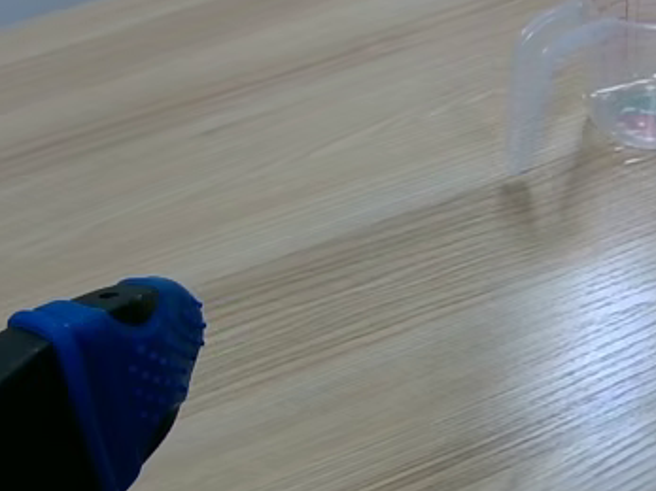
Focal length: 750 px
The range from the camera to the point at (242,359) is 0.36 m.
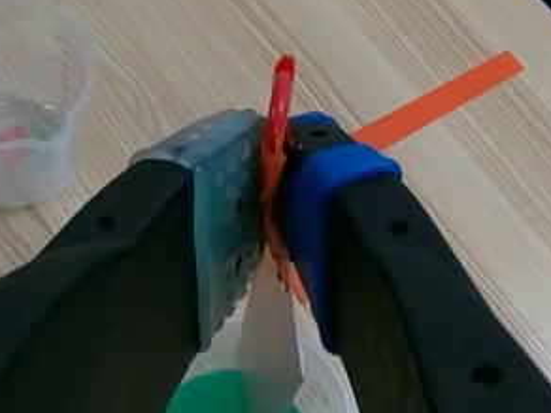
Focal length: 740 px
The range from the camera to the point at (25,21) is 0.38 m.
